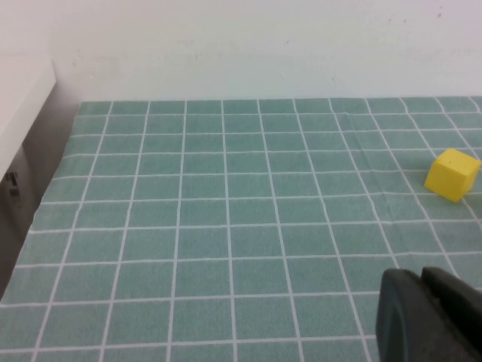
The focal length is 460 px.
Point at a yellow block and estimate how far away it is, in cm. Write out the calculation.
Pixel: (453, 173)
Endpoints: (442, 195), (463, 153)
Size in the image = √((463 − 442)² + (195 − 153)²) = 47 px
True size ≈ 4.7 cm
Distance from the camera = focal length × true size / size in the image = 460 × 4.7 / 47 = 46.0 cm
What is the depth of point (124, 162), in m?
0.511
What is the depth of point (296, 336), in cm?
34.5
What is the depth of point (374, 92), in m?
0.641
